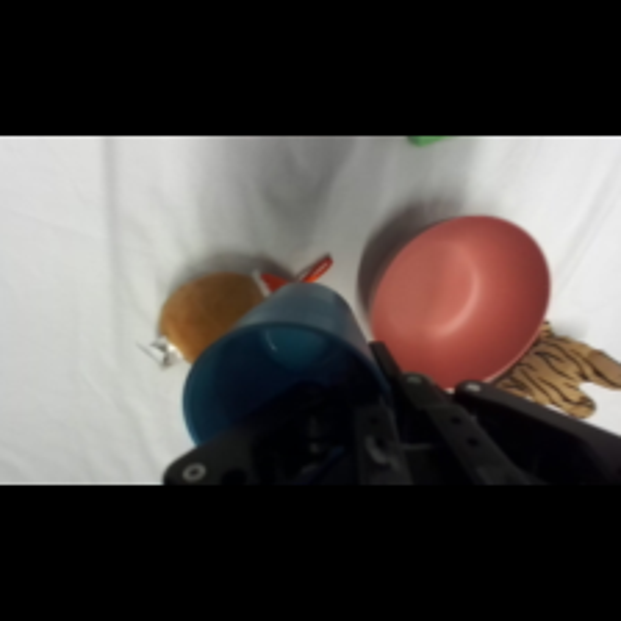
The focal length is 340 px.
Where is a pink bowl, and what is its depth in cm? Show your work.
Position in the image: (467, 298)
Endpoints: (408, 246), (518, 355)
Apparent span = sqrt((518 - 408)**2 + (355 - 246)**2) = 155 px
True span ~ 16.4 cm
Depth = focal length * true span / apparent span = 340 * 16.4 / 155 = 36.0 cm
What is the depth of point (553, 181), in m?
0.345
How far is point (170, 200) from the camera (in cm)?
31.1
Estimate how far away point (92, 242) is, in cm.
31.7
